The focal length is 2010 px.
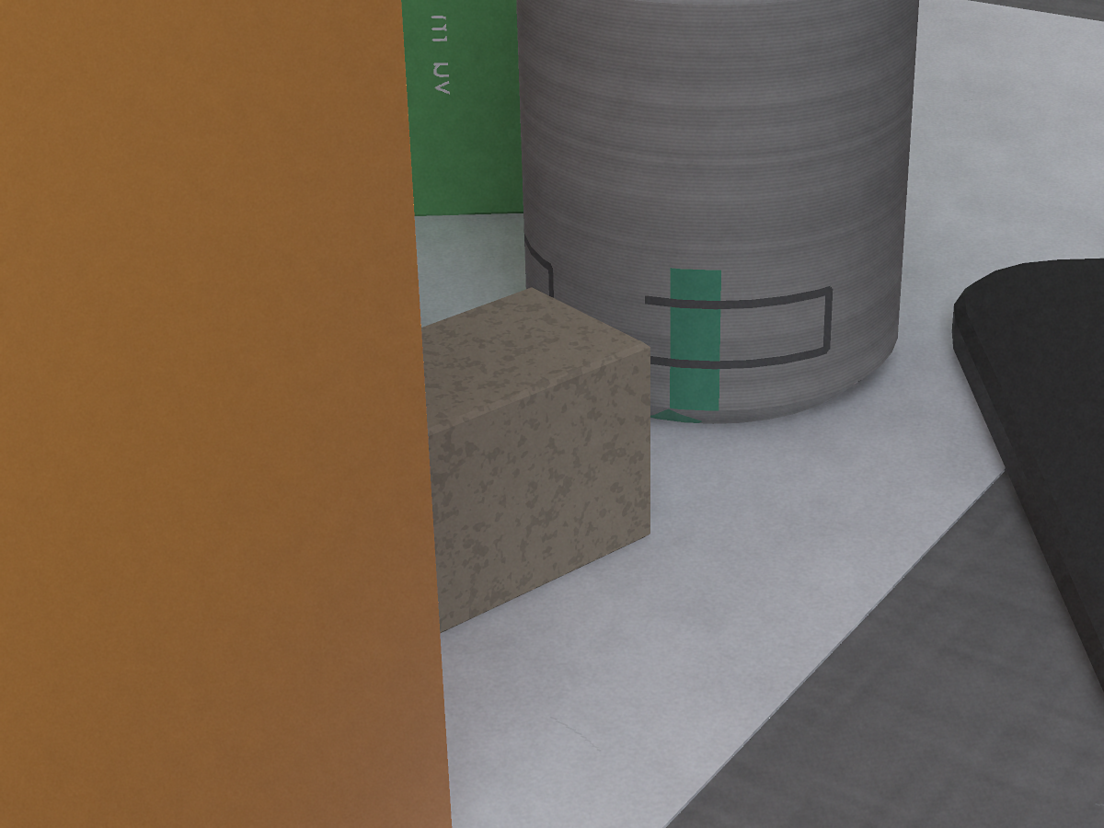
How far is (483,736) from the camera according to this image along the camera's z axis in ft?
0.969

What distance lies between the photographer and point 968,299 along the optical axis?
39.9cm

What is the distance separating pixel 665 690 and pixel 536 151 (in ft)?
0.368

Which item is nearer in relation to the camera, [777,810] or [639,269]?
[777,810]

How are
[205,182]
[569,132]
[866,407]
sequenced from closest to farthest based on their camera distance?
1. [205,182]
2. [569,132]
3. [866,407]

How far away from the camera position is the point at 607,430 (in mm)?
326

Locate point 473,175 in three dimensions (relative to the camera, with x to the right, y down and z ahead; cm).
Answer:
(-1.8, -5.5, 46.4)

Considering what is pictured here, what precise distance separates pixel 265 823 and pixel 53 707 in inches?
1.81

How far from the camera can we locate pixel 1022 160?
1.612 ft

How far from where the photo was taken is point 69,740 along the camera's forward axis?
0.575ft

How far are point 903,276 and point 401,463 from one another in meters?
0.228

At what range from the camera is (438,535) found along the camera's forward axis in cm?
31.0

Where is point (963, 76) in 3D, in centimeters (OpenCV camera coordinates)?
(11.2, -9.2, 54.7)

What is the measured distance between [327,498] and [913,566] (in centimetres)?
14.7

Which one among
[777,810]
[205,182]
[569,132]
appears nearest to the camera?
[205,182]

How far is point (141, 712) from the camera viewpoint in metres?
0.185

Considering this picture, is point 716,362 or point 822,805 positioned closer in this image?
point 822,805

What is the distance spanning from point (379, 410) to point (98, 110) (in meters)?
0.065

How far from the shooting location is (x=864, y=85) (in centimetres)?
34.9

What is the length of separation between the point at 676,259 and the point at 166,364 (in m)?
0.187

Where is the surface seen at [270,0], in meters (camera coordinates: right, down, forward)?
(-0.026, -0.038, 0.185)

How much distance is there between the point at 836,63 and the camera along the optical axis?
34.3 centimetres
